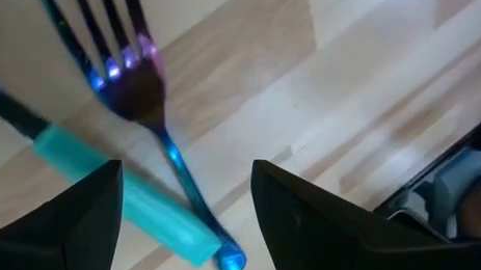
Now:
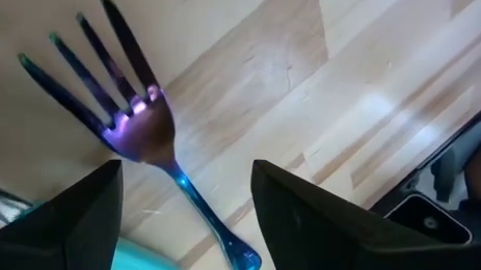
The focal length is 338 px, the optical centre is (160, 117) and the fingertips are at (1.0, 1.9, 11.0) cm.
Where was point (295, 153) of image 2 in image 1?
[283, 144]
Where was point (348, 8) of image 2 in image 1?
[335, 3]
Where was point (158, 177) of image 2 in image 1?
[149, 143]
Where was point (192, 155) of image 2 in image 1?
[182, 126]
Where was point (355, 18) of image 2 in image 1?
[342, 13]
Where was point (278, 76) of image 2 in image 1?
[267, 59]
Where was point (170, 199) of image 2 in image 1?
[160, 171]
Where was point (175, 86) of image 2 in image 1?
[168, 52]
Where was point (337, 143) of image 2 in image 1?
[324, 142]
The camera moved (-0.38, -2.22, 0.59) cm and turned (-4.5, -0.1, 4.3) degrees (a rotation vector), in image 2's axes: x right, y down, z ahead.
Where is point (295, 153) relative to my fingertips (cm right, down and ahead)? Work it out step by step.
Match in image 1: (283, 144)
Lens distortion: small
With the camera's turn undone = (283, 144) rotated by (4.5, 0.1, -4.3) degrees = (284, 108)
Shift in y = 108 − 153 = -45 px
Pixels from centre = 108 − 117 = -9 px
Depth = (focal length × move down − pixels from centre × move ahead) / shift = (338 × (-2.22) − (-9) × 0.59) / (-45) = (-750.36 − (-5.31)) / (-45) = -745.05 / (-45) = 16.6 cm
Right of the camera = (x − centre x) × depth / focal length = (295 − 160) × 16.6 / 338 = 6.6 cm
Down from the camera = (y − centre y) × depth / focal length = (153 − 117) × 16.6 / 338 = 1.8 cm
From the fingertips = (right, down, depth) − fingertips = (6.6, 1.8, 16.6) − (1.0, 1.9, 11.0) = (5.6, -0.1, 5.6) cm
Would the fingertips close on that exact spot? no
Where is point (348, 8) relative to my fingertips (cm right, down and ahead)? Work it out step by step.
Match in image 1: (335, 3)
Lens distortion: small
With the camera's turn undone = (335, 3) rotated by (4.5, 0.1, -4.3) degrees = (331, -41)
Shift in y = -41 − 8 = -49 px
Pixels from centre = -41 − 117 = -158 px
Depth = (focal length × move down − pixels from centre × move ahead) / shift = (338 × (-2.22) − (-158) × 0.59) / (-49) = (-750.36 − (-93.22)) / (-49) = -657.14 / (-49) = 13.4 cm
Right of the camera ≈ 7.6 cm
Down from the camera ≈ -4.4 cm
From the fingertips = (right, down, depth) − fingertips = (7.6, -4.4, 13.4) − (1.0, 1.9, 11.0) = (6.6, -6.3, 2.4) cm
Would the fingertips close on that exact spot? no
